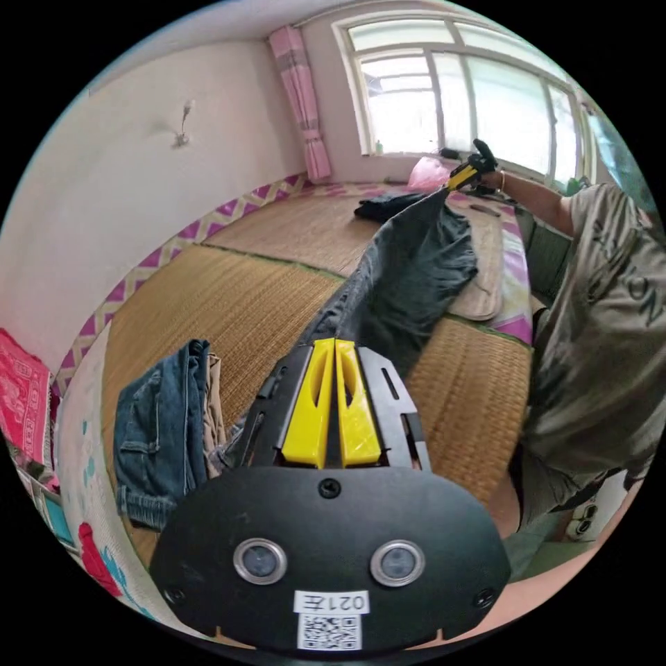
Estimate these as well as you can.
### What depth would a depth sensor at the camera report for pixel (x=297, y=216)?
Approx. 1433mm

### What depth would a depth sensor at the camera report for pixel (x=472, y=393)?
Approx. 412mm

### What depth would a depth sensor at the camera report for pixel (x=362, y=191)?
Approx. 1790mm

